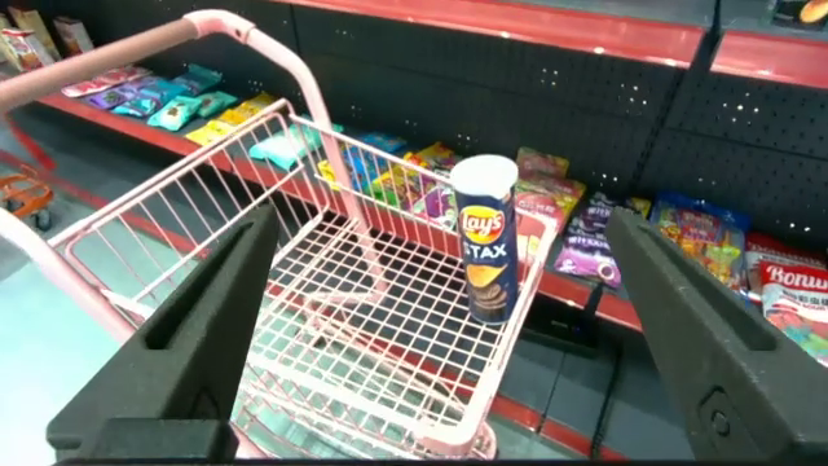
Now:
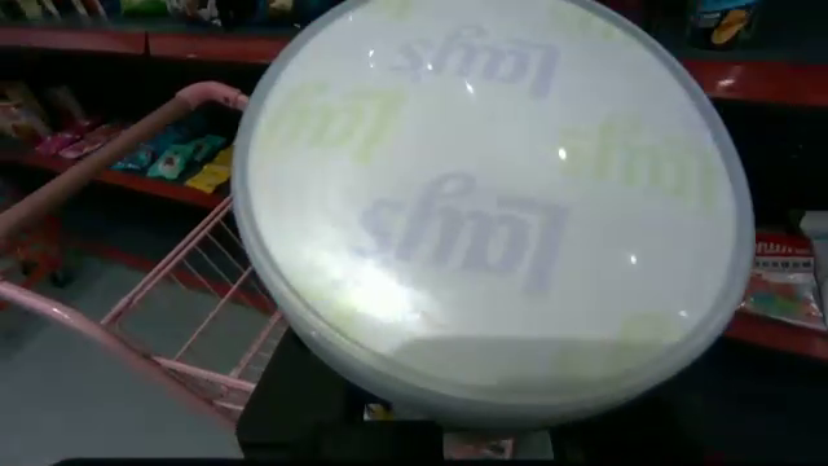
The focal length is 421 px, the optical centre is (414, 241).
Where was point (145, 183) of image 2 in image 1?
[144, 130]
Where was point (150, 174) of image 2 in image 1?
[151, 122]
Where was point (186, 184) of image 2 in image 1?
[186, 137]
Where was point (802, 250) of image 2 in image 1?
out of view
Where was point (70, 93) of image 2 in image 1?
[84, 32]
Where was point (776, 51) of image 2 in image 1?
out of view
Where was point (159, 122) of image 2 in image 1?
[158, 40]
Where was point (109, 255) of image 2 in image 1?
[99, 206]
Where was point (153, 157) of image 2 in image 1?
[157, 106]
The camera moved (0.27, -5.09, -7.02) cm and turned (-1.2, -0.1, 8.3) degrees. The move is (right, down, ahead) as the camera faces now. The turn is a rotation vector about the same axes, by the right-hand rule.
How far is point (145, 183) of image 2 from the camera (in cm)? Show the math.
Same point in image 1: (144, 130)
Lens distortion: small
Corrected for the turn = (144, 130) rotated by (1.2, 0.1, -8.3) degrees = (130, 161)
Shift in y = 161 - 183 = -22 px
Pixels from centre = 161 - 241 = -80 px
Depth = (focal length * move down - pixels from centre * move ahead) / shift = (421 * (-5.09) - (-80) * (-7.02)) / (-22) = (-2142.89 - 561.6) / (-22) = -2704.49 / (-22) = 122.9 cm
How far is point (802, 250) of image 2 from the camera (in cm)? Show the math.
Same point in image 1: out of view, so can't triangulate
Depth by eye ~ 72.1 cm
